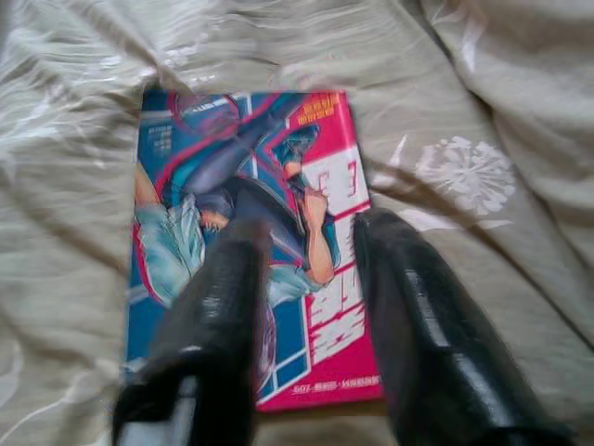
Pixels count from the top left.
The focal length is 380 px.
point <485, 175> z-depth = 22 cm
point <476, 179> z-depth = 22 cm
point <285, 283> z-depth = 20 cm
